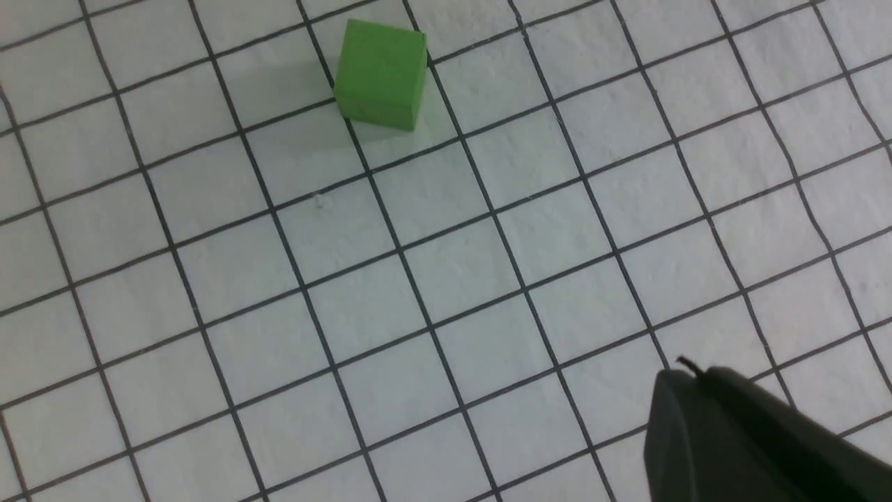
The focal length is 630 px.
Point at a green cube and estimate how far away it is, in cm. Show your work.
Pixel: (380, 74)
Edge pixels: (338, 66), (422, 83)
Size in the image = sqrt((422 - 338)**2 + (83 - 66)**2) = 86 px
Physical size ~ 3.7 cm
Distance = focal length * physical size / size in the image = 630 * 3.7 / 86 = 27.1 cm
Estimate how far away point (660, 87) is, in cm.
31.2
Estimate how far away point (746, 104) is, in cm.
31.3
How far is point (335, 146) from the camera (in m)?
0.300
